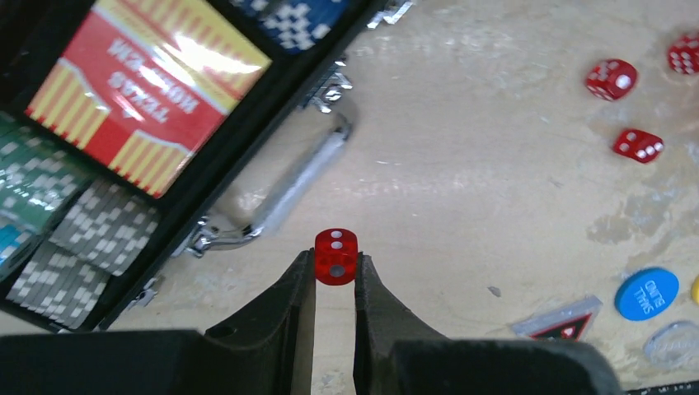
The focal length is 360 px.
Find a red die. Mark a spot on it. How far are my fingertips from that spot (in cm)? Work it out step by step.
Where the fingertips would meet: pixel (335, 258), depth ~ 14.8 cm
Red die: pixel (612, 77), depth ~ 19.5 cm
Forward = object depth - fingertip depth = 19.5 - 14.8 = 4.7 cm
Right of the fingertips ~ 15.2 cm
Down from the fingertips ~ -9.3 cm
Distance = sqrt(forward**2 + right**2 + down**2) = sqrt(4.7**2 + 15.2**2 + (-9.3)**2) = 18.4 cm
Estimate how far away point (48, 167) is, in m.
0.156
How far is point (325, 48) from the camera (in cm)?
15.3
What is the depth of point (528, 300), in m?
0.276
